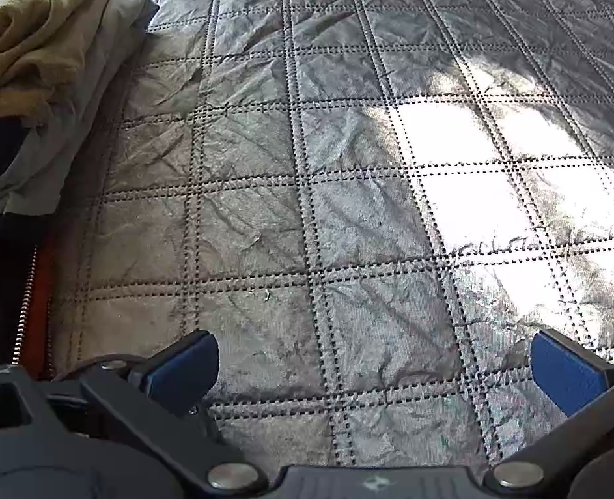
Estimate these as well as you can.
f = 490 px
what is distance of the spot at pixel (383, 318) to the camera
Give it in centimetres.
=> About 17.8 cm.
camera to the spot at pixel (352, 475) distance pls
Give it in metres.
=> About 0.062 m.
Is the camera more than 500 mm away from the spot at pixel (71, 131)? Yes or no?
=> No.
